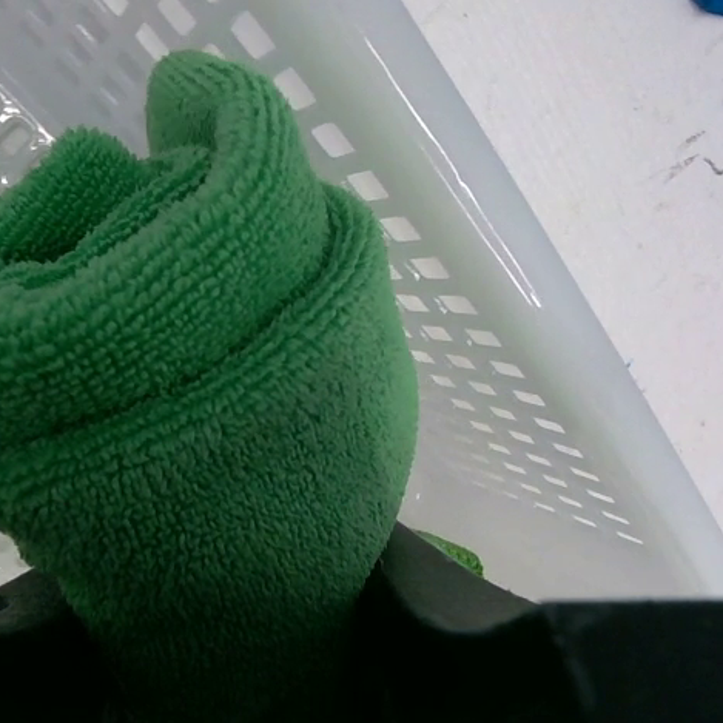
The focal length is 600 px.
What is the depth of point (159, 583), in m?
0.071
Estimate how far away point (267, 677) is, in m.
0.084
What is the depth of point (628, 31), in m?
0.220
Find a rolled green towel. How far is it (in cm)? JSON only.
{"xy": [164, 433], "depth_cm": 6.6}
